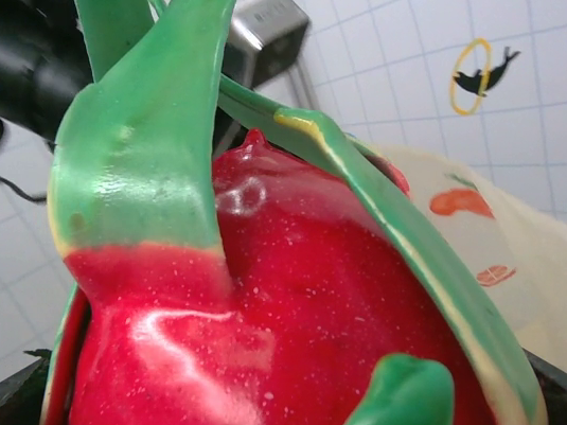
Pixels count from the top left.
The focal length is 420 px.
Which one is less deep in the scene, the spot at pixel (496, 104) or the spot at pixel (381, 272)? spot at pixel (381, 272)
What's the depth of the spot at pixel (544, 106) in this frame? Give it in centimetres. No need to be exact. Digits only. 52
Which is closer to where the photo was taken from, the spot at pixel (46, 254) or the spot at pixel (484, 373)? spot at pixel (484, 373)
